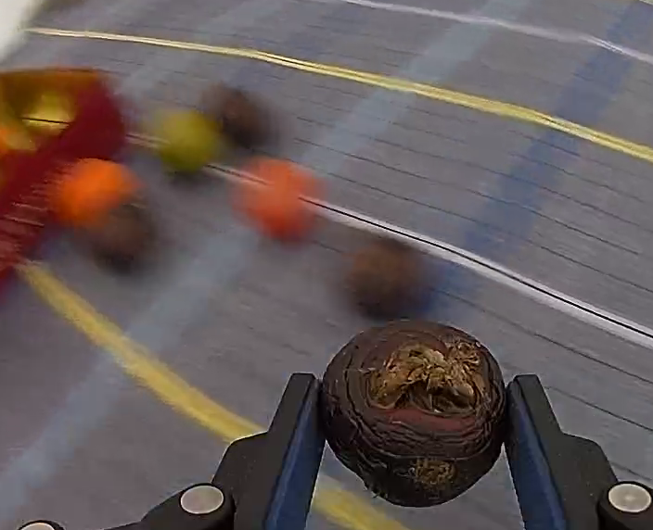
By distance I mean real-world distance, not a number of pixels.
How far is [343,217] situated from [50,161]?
17.5 cm

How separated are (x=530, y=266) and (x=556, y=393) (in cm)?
6.0

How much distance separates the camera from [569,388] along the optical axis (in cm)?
18.2

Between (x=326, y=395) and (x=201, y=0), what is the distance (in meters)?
0.528

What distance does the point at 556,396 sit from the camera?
18.2cm

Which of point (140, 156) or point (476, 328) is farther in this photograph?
point (140, 156)

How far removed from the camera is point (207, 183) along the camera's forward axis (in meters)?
0.304

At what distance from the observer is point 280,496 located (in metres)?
0.079

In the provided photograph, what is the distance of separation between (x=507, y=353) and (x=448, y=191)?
94 millimetres

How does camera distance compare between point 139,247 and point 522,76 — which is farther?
point 522,76

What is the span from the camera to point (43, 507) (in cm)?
18.9

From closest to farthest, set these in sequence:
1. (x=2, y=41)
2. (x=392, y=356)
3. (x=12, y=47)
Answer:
(x=392, y=356)
(x=12, y=47)
(x=2, y=41)

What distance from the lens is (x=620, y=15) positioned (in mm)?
363

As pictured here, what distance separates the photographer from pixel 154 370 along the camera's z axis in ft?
0.738

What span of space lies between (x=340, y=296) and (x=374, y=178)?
0.075 m

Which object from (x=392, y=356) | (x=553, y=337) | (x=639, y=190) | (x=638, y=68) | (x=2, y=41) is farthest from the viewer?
(x=2, y=41)

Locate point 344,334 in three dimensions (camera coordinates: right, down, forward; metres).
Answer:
(0.007, 0.027, 0.218)

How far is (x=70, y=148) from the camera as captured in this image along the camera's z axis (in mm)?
310

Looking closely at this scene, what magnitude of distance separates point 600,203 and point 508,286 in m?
0.067

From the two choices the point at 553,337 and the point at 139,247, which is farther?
the point at 139,247

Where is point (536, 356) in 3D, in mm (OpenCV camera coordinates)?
(74, 33, 193)

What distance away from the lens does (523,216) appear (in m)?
0.241

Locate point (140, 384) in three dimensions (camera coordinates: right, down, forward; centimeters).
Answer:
(-7.7, 4.8, 22.1)
